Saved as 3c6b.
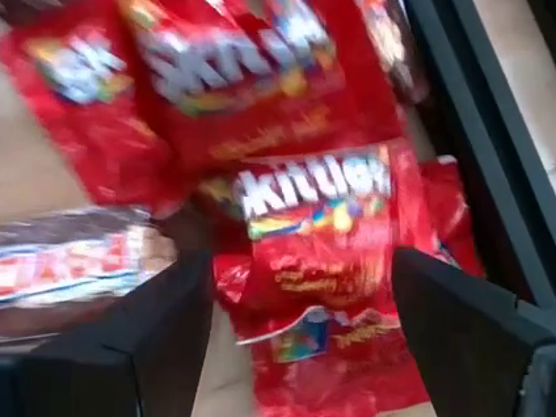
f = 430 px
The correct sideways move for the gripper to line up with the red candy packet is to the left.
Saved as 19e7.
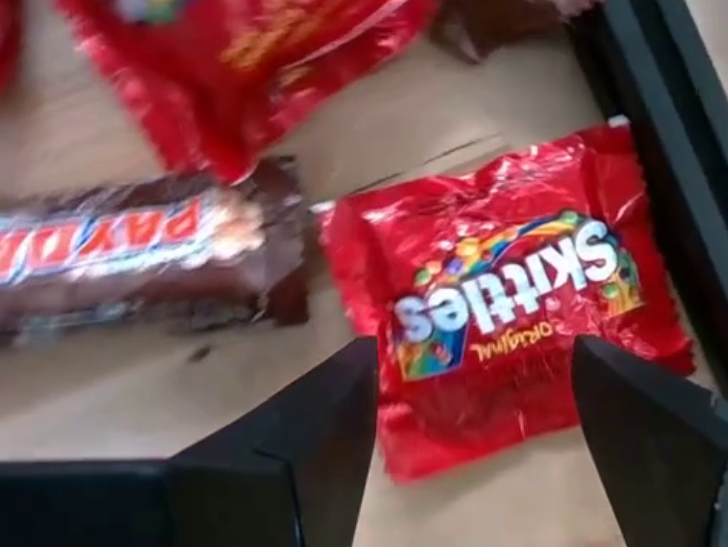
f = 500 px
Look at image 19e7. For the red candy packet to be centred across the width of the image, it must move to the left.
